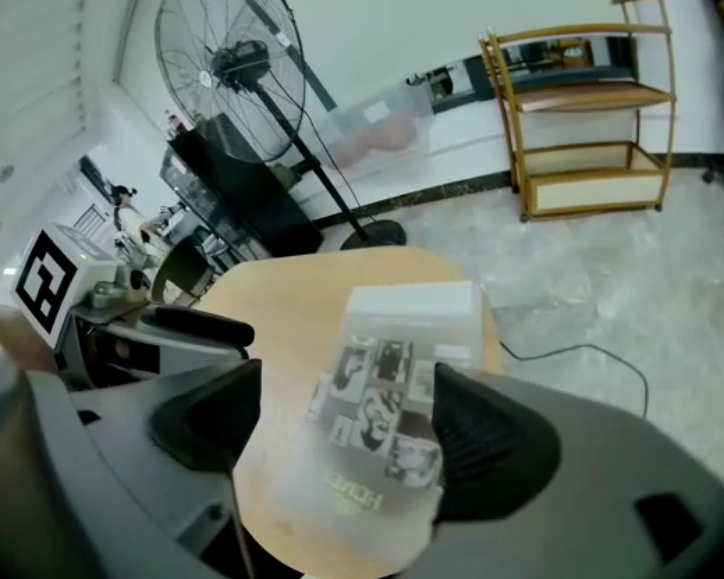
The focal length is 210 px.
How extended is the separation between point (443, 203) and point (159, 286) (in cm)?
168.9

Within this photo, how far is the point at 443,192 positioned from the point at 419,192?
129mm

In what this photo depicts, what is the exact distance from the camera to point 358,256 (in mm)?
393

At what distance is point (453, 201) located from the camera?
3.325ft

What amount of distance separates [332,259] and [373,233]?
72.1 centimetres

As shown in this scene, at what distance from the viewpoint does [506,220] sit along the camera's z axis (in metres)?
0.782

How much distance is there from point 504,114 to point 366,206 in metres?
0.887

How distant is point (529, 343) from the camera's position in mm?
536

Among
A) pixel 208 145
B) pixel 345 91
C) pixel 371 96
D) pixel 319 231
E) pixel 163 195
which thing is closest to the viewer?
pixel 371 96

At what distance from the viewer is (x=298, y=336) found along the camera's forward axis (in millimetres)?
347

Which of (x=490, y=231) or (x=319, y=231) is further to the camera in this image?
(x=319, y=231)

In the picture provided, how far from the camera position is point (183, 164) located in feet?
2.224

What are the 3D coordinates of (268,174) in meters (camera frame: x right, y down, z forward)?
(-0.555, -0.678, 1.055)

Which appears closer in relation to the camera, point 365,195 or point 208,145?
point 208,145

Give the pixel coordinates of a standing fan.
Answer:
(233, 50)

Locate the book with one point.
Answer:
(384,401)

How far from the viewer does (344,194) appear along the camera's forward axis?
1.219 m

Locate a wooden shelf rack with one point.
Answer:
[586,120]

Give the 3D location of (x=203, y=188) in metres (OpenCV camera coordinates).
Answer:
(-0.780, -0.486, 0.794)

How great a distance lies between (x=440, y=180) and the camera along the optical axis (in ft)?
3.152
